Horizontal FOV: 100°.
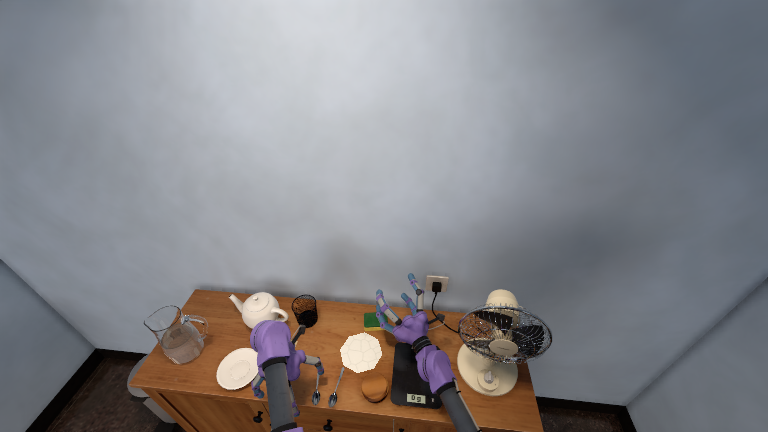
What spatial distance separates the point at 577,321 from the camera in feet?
4.34

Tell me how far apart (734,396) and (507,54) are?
1457 millimetres

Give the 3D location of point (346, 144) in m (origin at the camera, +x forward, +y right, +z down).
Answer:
(0.940, -0.109, -0.207)

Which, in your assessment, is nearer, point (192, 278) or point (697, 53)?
point (697, 53)

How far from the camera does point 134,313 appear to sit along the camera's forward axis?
5.505ft

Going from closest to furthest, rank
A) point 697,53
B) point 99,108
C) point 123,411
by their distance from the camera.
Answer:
point 697,53 → point 99,108 → point 123,411

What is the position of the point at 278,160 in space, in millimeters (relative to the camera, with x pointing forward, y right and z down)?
(1000, -325, -171)

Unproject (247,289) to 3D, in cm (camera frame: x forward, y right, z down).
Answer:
(143.8, -60.4, 32.5)

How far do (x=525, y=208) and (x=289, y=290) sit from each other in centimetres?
100.0

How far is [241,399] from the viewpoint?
1102mm

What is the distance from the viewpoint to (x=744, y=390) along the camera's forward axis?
112.4cm

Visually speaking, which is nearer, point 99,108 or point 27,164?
point 99,108

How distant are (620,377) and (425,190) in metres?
1.42

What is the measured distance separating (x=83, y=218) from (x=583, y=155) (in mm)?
1763

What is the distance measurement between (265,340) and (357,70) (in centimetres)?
72.2

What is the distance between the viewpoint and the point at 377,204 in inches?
41.88

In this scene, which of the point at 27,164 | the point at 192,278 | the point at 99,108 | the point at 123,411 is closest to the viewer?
the point at 99,108

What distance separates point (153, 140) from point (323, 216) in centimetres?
56.8

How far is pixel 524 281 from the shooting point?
1.21 meters

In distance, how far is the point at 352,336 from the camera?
4.164 feet

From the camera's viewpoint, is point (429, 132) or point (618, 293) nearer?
point (429, 132)

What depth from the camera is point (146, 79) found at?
88.4 centimetres

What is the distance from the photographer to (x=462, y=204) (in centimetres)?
102.7
